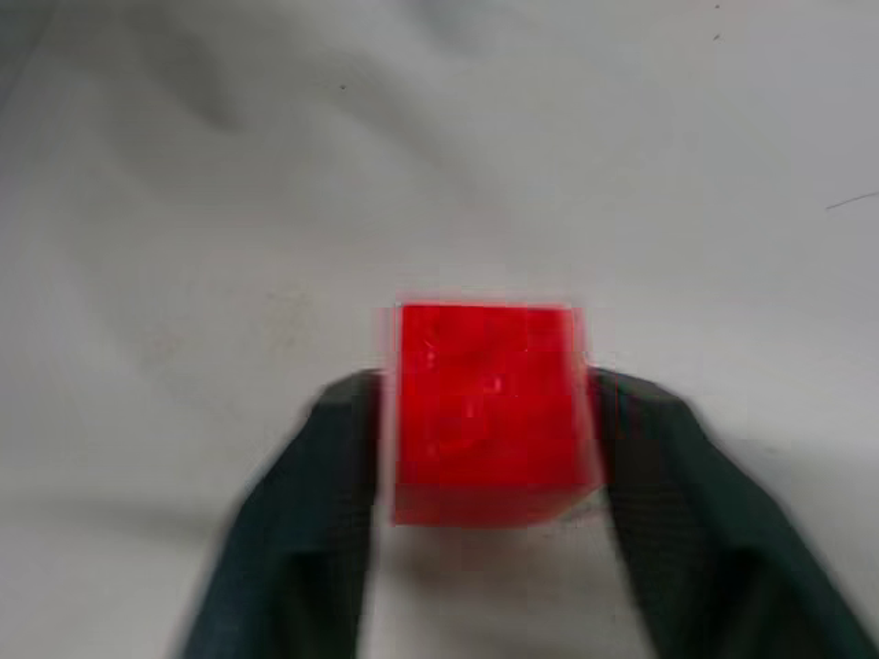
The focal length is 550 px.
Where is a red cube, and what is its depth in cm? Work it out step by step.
Position in the image: (482, 413)
Edge pixels: (395, 413), (590, 418)
Span in the image = sqrt((590 - 395)^2 + (418 - 413)^2) = 195 px
True span: about 3.3 cm
Depth = focal length * true span / span in the image = 550 * 3.3 / 195 = 9.3 cm
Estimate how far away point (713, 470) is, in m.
0.070
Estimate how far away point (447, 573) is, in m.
0.095
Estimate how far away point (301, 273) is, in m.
0.136
